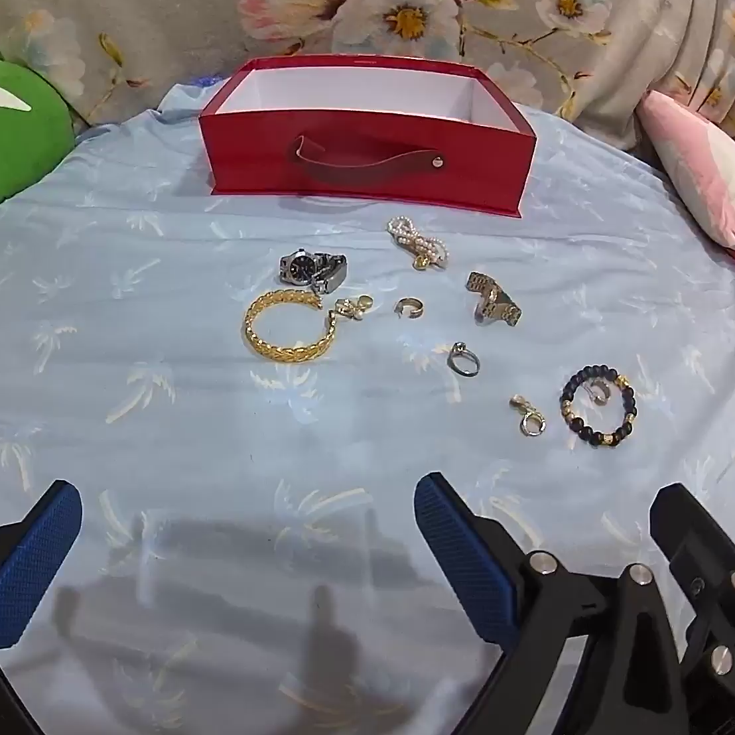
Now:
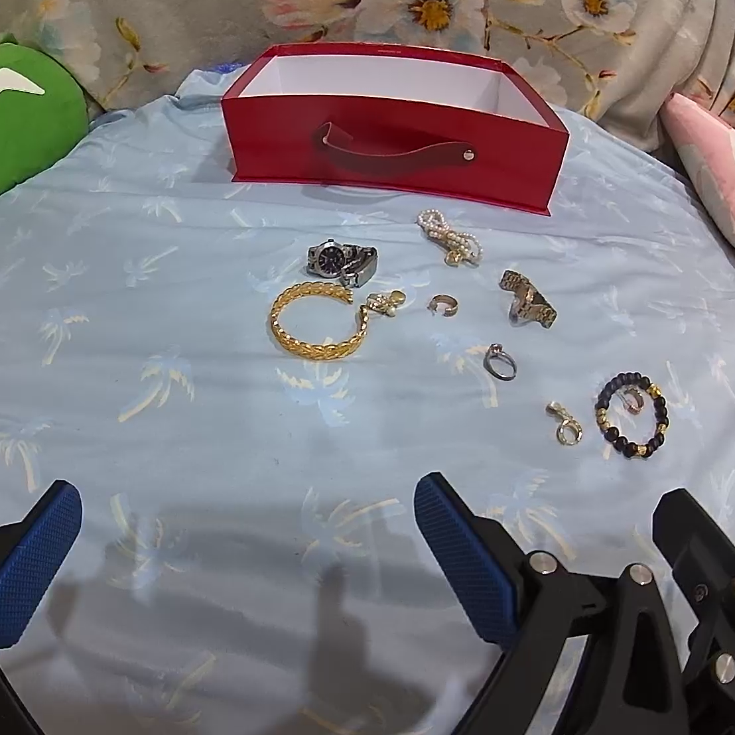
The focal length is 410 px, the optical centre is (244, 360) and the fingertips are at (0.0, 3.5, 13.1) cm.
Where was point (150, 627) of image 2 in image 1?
[138, 612]
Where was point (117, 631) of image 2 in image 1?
[109, 617]
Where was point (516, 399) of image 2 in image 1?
[479, 393]
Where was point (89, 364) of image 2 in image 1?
[79, 371]
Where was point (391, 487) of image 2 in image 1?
[359, 479]
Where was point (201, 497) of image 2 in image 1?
[182, 491]
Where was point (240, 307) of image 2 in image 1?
[218, 314]
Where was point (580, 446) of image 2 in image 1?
[545, 437]
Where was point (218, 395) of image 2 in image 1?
[198, 397]
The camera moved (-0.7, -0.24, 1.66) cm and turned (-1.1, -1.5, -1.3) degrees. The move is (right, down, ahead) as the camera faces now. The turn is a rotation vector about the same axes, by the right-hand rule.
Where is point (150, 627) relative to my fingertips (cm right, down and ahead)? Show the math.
Match in image 1: (138, 612)
Lens distortion: too large to triangulate
Estimated depth: about 13.8 cm
Right of the camera: about -3.8 cm
Down from the camera: about 10.9 cm
From the fingertips = (right, down, depth) - fingertips = (-3.8, 10.9, 13.8) - (0.0, 3.5, 13.1) = (-3.8, 7.4, 0.7) cm
Between the fingers? no
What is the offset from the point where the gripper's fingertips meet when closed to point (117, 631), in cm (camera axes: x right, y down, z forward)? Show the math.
Match in image 1: (109, 617)
Lens distortion: too large to triangulate
Estimated depth: about 13.7 cm
Right of the camera: about -5.3 cm
Down from the camera: about 11.3 cm
From the fingertips = (right, down, depth) - fingertips = (-5.3, 11.3, 13.7) - (0.0, 3.5, 13.1) = (-5.3, 7.8, 0.6) cm
Between the fingers? no
